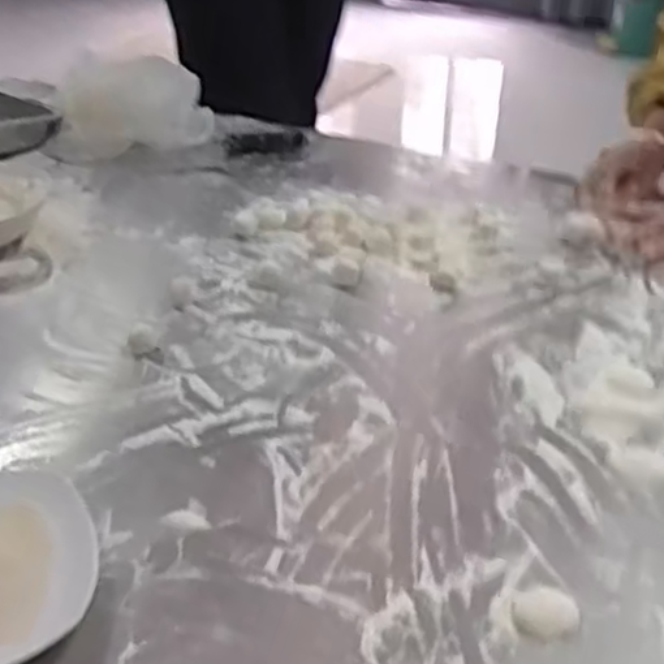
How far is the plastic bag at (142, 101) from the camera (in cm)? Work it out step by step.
Opposite edges: (57, 108), (209, 108)
True size ≈ 20.0 cm
Apparent size = 209 - 57 = 152 px
Focal length ≈ 910 px
Depth = focal length × true size / apparent size = 910 × 20.0 / 152 = 119.7 cm
